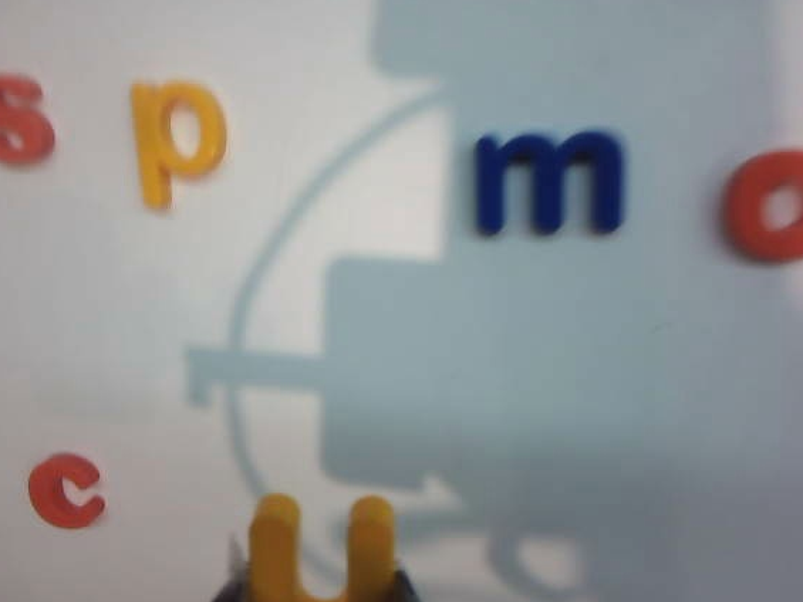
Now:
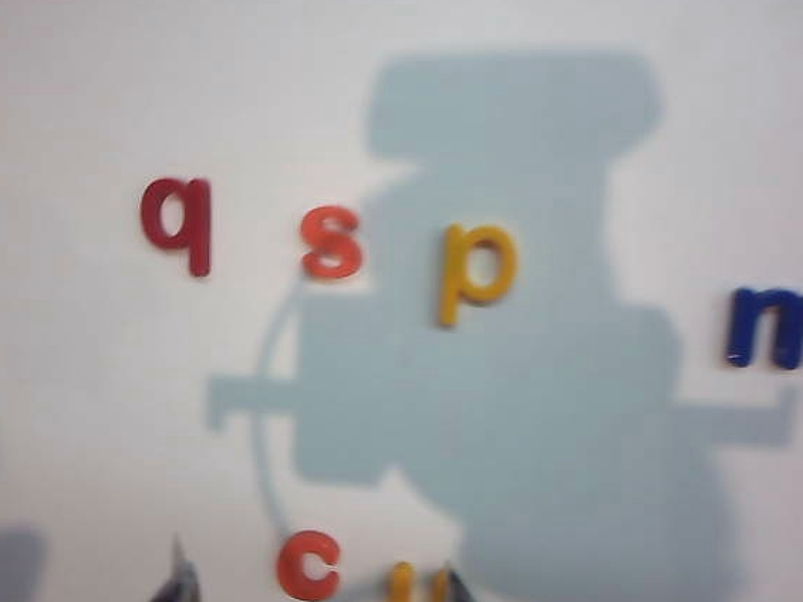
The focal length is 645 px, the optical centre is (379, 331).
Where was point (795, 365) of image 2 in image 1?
[556, 228]
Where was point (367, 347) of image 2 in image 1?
[80, 243]
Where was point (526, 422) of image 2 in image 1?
[267, 319]
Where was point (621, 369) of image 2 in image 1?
[362, 248]
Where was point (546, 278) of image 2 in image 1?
[262, 142]
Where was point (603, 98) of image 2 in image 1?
out of view
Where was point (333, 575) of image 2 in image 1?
[94, 502]
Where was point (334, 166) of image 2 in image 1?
[1, 21]
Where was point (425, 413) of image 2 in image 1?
[157, 317]
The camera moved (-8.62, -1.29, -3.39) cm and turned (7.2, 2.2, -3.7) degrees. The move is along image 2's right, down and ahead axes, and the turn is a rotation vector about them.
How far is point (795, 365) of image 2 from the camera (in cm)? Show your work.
Same point in image 1: (556, 228)
Lens distortion: small
Corrected for the turn = (556, 228) rotated by (-7.2, -2.2, 3.7) degrees = (531, 321)
Disparity in x = 531 - 795 = -264 px
Pixels from centre = 531 - 379 = 152 px
Depth = (focal length * move right - pixels from centre * move ahead) / disparity = (645 * (-8.62) - 152 * (-3.39)) / (-264) = (-5559.9 - (-515.28)) / (-264) = -5044.62 / (-264) = 19.1 cm
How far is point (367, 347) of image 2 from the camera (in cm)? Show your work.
Same point in image 1: (80, 243)
Lens distortion: small
Corrected for the turn = (80, 243) rotated by (-7.2, -2.2, 3.7) degrees = (57, 304)
Disparity in x = 57 - 367 = -310 px
Pixels from centre = 57 - 379 = -322 px
Depth = (focal length * move right - pixels from centre * move ahead) / disparity = (645 * (-8.62) - (-322) * (-3.39)) / (-310) = (-5559.9 - 1091.58) / (-310) = -6651.48 / (-310) = 21.5 cm
